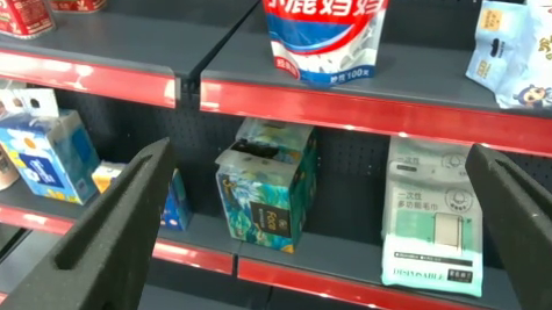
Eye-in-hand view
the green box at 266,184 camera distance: 605 millimetres
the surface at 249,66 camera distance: 481 millimetres
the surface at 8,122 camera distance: 724 millimetres
